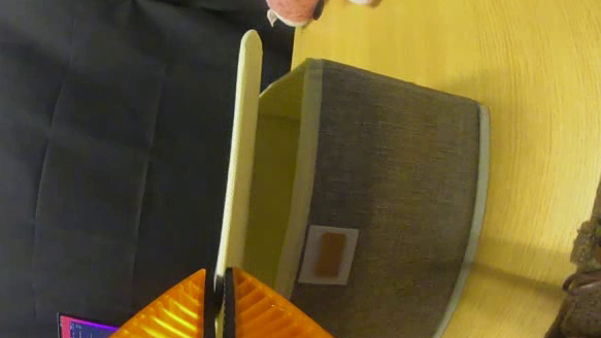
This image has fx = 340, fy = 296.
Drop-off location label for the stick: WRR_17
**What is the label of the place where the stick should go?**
The stick should go to the location labelled WRR_17.

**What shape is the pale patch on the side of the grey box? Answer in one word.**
Square

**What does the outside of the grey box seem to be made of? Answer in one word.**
Fabric

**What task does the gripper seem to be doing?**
It seems to be holding a flat pale stick by the open grey box, perhaps to put it in or take it out.

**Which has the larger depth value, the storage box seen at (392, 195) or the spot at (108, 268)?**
spot at (108, 268)

